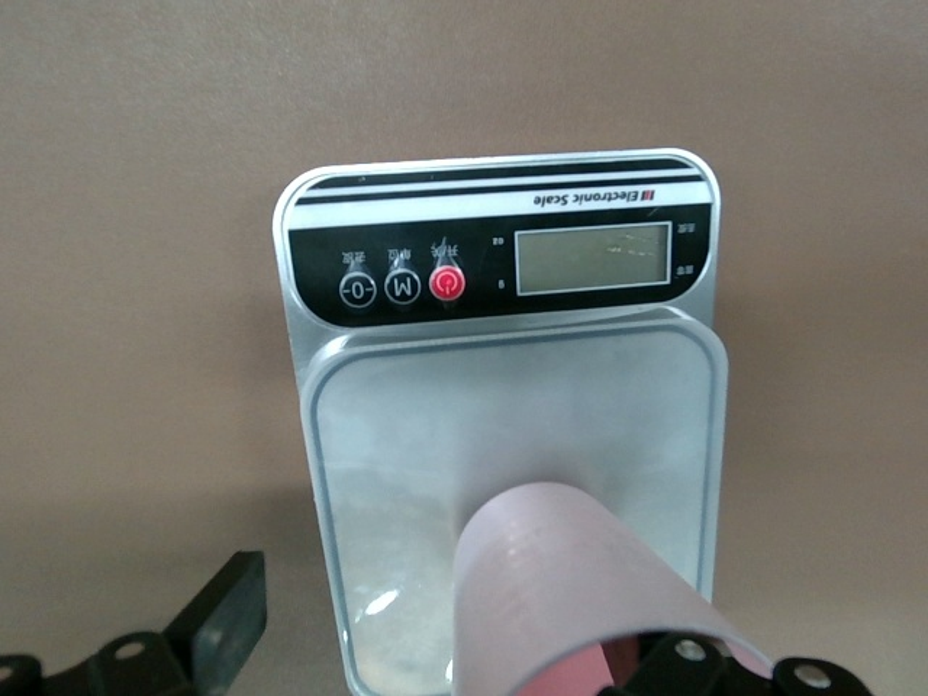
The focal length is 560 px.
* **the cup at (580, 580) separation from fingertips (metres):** 0.047
